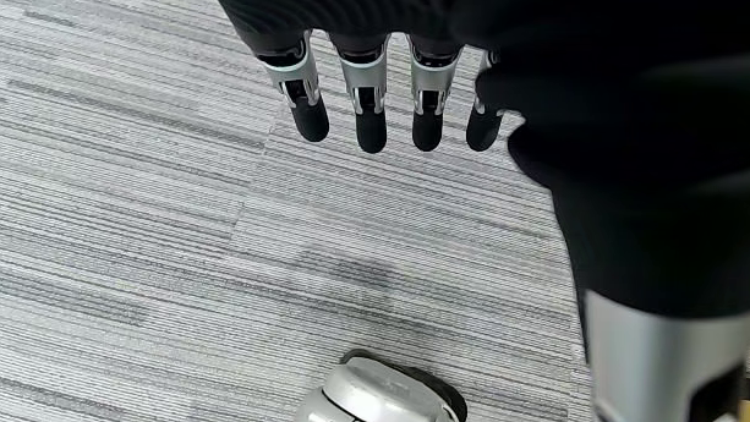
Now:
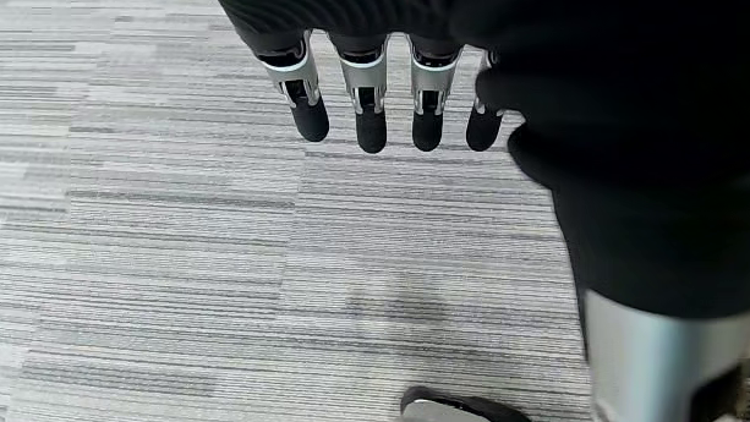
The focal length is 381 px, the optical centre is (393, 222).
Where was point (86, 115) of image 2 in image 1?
[46, 2]
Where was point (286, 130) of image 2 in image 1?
hidden
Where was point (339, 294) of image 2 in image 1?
[296, 245]
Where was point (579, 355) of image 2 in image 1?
[523, 344]
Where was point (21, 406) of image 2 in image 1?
out of view
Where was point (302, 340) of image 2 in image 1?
[248, 285]
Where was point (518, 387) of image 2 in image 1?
[457, 364]
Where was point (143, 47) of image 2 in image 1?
out of view
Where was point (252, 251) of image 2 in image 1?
[209, 184]
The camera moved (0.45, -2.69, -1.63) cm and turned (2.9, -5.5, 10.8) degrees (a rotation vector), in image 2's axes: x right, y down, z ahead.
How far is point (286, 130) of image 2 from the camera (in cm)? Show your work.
Same point in image 1: hidden, so can't triangulate
Depth: about 71.5 cm
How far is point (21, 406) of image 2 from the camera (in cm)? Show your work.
Same point in image 1: out of view, so can't triangulate
Depth: about 56.4 cm
